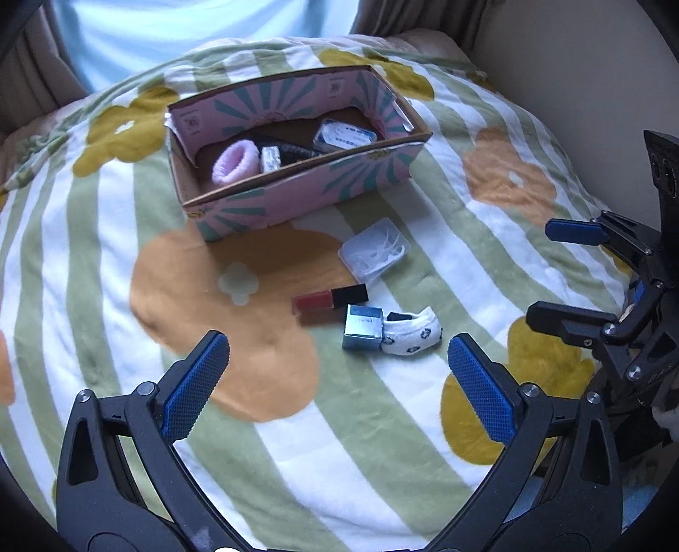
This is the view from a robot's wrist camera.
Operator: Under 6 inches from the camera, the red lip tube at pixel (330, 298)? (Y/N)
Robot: N
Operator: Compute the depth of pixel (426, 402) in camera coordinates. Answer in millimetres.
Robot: About 229 millimetres.
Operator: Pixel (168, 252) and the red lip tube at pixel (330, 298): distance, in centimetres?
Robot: roughly 19 centimetres
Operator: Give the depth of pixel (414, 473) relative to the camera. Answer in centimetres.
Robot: Close to 19 centimetres.
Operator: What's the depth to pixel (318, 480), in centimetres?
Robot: Estimated at 18 centimetres.
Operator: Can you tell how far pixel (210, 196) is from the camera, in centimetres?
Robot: 20 centimetres.
